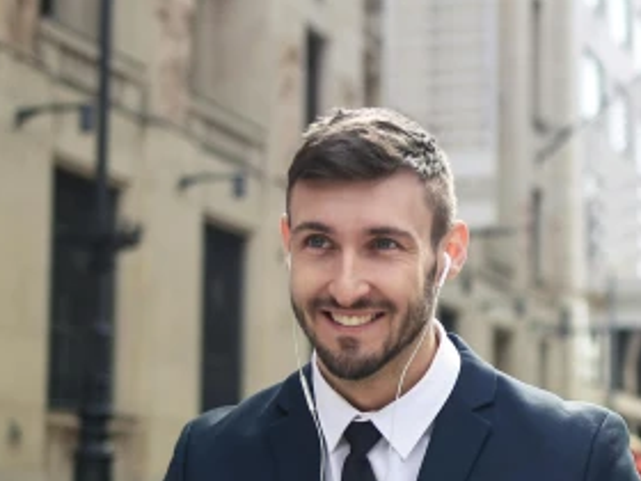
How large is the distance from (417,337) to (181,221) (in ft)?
70.2

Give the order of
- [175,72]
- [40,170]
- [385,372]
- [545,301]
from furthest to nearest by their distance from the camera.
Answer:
[545,301] > [175,72] > [40,170] > [385,372]

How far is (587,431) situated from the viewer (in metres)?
2.36

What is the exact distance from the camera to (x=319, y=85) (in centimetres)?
3012

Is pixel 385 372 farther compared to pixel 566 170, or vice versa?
pixel 566 170

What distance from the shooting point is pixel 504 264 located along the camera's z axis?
40.2 meters

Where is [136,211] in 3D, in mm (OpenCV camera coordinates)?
(-2490, -375, 22489)

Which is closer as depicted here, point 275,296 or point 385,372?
point 385,372

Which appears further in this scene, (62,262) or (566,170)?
(566,170)

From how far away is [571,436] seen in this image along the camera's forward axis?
2.35 m

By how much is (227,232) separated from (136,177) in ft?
12.4

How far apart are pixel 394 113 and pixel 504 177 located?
1519 inches

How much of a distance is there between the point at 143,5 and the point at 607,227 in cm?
2219

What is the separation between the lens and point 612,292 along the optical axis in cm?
4075

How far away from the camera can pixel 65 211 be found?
21536 millimetres

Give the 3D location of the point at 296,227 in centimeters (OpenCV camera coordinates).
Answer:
(-3, -2, 239)

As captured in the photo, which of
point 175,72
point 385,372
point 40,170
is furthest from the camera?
point 175,72

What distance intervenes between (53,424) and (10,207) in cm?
300

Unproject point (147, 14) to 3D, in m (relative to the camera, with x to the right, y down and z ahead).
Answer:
(-2.39, -3.15, 23.32)

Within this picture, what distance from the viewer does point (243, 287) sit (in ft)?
87.1

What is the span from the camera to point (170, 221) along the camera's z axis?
76.6 feet

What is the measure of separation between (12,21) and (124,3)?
11.4 ft

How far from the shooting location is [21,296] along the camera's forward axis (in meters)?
19.5
